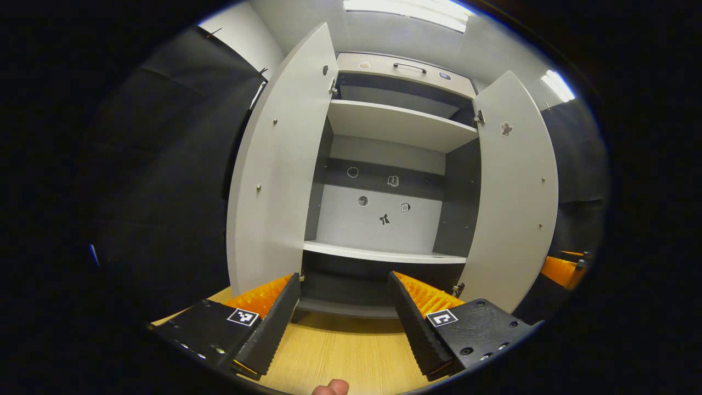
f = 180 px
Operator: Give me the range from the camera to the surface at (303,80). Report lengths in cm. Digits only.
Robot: 21.3
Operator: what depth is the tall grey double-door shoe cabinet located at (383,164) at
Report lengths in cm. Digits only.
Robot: 64.7
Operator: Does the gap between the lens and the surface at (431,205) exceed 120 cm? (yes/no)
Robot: no
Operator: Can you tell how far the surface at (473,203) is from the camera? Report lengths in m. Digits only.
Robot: 0.417
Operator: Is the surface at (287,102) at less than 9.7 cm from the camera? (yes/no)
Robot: no
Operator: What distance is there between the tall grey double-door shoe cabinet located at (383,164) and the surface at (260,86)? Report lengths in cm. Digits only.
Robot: 94.9
